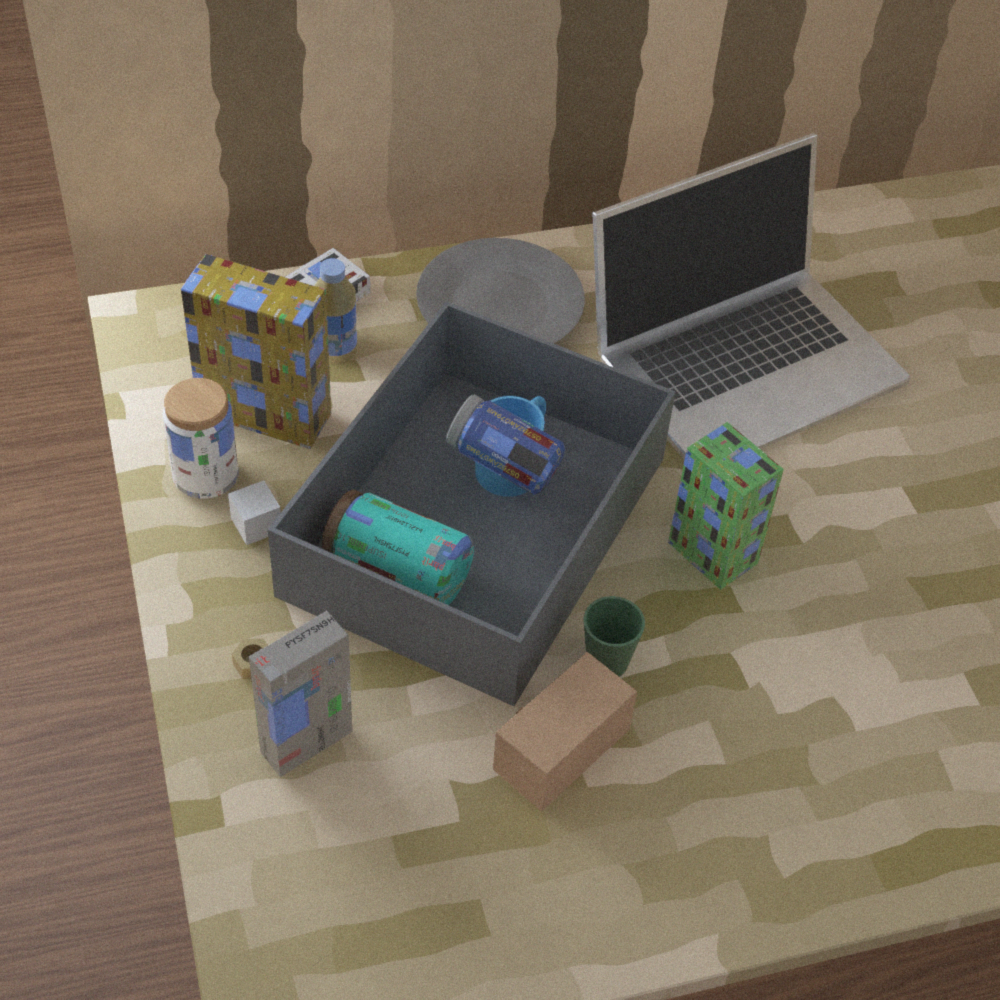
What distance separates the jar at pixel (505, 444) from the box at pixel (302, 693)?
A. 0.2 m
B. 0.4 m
B
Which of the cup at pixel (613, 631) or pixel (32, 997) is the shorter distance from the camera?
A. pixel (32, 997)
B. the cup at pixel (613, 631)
B
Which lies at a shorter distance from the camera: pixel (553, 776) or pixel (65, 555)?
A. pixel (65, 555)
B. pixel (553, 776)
B
